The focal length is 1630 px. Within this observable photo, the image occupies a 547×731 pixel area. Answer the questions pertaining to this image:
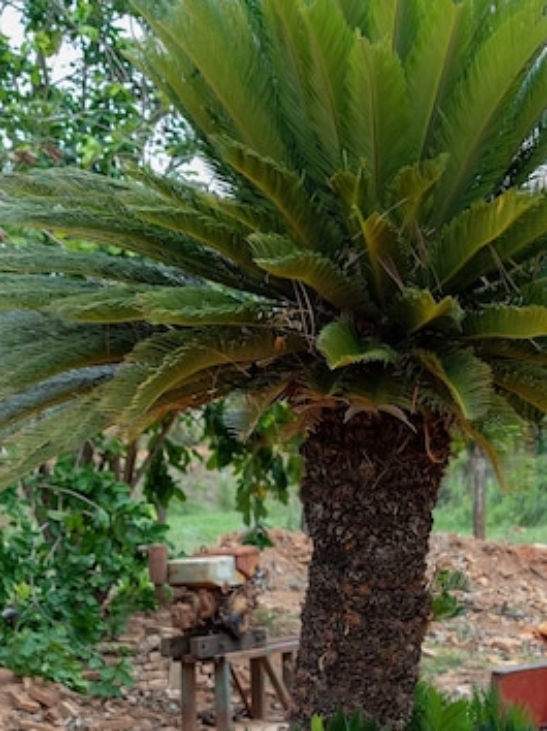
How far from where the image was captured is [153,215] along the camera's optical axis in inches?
223

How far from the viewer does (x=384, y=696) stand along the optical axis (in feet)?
19.1

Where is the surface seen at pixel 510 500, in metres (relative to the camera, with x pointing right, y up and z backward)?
(6.62, -3.76, -45.02)

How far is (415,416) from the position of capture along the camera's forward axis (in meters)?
5.92

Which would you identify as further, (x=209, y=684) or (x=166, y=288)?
(x=209, y=684)

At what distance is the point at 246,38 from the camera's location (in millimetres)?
5990

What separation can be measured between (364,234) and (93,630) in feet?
35.6

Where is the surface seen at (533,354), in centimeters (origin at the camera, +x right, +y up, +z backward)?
(94, 4, -584)

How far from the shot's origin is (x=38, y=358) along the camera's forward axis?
20.4ft

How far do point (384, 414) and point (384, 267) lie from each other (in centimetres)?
55

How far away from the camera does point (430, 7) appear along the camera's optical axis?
5.80m

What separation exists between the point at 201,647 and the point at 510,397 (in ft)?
30.3

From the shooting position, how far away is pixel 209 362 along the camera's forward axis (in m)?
5.76

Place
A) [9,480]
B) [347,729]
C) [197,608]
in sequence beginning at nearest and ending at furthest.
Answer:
[347,729], [9,480], [197,608]

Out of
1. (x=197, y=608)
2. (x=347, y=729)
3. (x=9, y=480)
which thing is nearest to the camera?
(x=347, y=729)

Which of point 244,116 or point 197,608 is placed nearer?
point 244,116

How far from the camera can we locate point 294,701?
6007 millimetres

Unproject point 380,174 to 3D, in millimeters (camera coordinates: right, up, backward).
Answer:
(382, 677, -5824)

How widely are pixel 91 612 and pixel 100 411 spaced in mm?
9708

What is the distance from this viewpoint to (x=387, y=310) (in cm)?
584

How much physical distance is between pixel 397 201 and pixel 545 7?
0.98 m

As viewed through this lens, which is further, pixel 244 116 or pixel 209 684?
pixel 209 684

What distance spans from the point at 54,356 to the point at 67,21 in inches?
494
